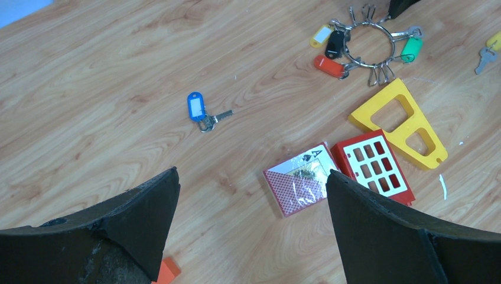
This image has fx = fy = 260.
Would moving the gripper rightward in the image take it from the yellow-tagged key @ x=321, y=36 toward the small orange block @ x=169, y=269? no
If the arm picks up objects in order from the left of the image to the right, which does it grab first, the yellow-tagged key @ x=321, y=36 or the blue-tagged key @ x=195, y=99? the blue-tagged key
